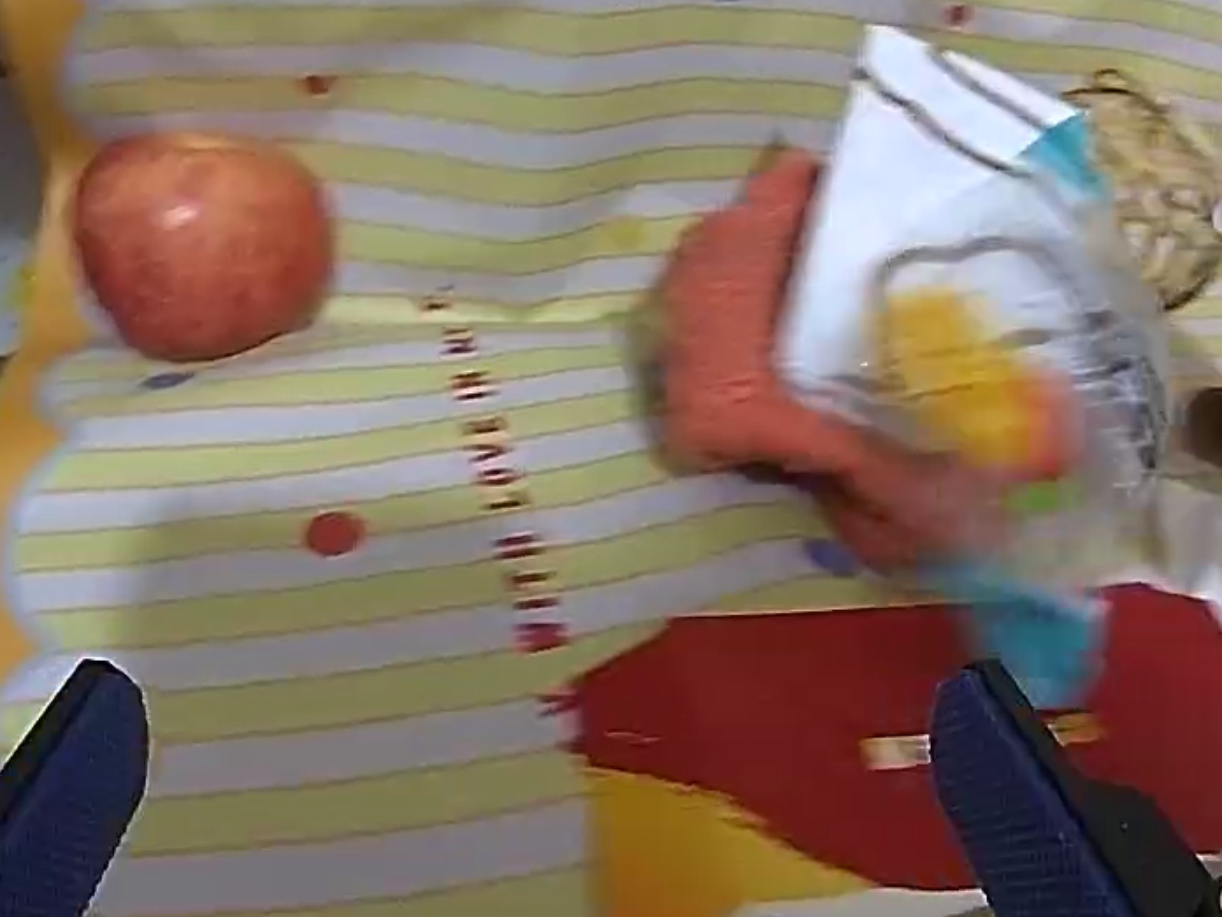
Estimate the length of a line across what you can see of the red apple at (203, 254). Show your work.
Physical span: about 6.5 cm
Opposite edges: (203, 136), (203, 362)
Span in the image = 362 - 136 = 226 px
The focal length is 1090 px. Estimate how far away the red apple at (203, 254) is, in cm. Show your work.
Depth = focal length * physical span / span in the image = 1090 * 6.5 / 226 = 31.3 cm
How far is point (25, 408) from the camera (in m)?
0.28
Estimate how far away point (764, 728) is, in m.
0.19
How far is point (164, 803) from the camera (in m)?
0.19
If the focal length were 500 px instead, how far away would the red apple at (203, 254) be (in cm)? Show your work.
Depth = focal length * physical span / span in the image = 500 * 6.5 / 226 = 14.4 cm
